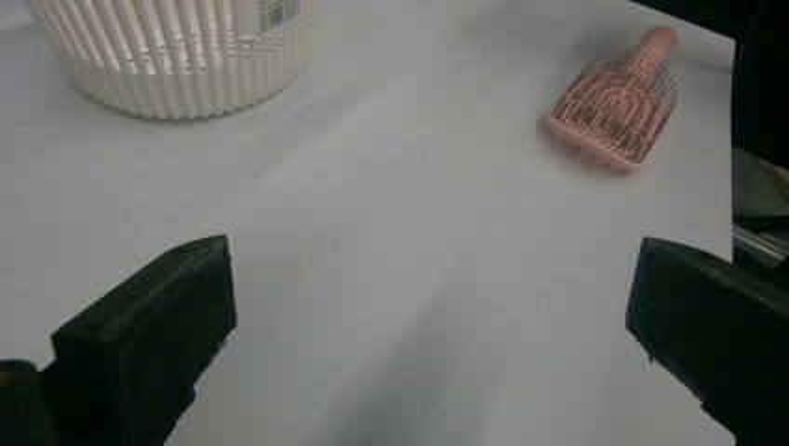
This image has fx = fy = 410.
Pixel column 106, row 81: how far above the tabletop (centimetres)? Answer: 2.5 cm
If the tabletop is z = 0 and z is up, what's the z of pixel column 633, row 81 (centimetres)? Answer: 2.0 cm
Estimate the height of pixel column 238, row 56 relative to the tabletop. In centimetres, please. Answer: 4.0 cm
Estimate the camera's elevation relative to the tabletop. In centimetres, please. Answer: 16.1 cm
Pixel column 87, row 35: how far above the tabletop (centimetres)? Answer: 4.8 cm
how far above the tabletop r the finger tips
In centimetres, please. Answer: 7.1 cm
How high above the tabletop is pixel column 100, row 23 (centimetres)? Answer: 5.6 cm
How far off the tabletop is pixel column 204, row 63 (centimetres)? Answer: 3.9 cm
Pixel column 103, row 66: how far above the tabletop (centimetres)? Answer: 3.5 cm
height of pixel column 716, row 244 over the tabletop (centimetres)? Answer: 0.0 cm
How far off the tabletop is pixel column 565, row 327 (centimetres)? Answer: 0.0 cm
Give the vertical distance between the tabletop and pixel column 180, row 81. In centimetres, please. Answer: 3.1 cm
